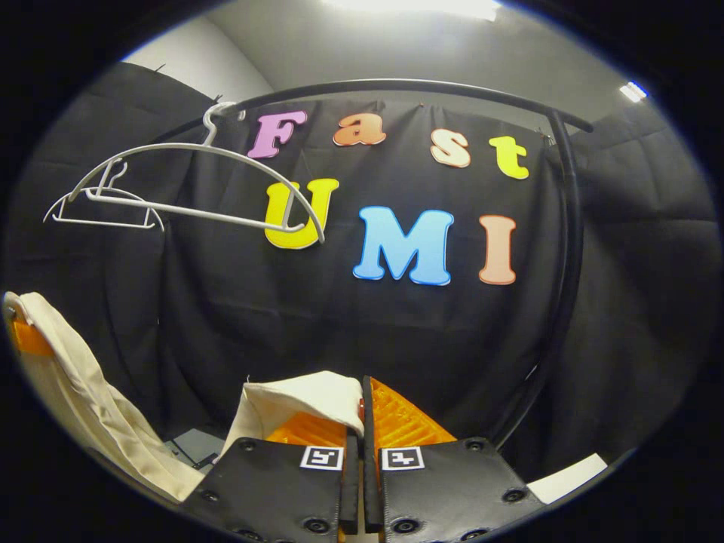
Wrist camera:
Is the spot at pixel x=252, y=317 in excess of 1700 mm from the lens? Answer yes or no.
=> no
Find the depth of the spot at pixel x=401, y=188. (in mm)
=> 892 mm
How far back from the lens is the spot at pixel x=253, y=369 in mm?
=> 930 mm
Find the distance between the spot at pixel x=331, y=303 and the camera. (in mm)
=> 910 mm
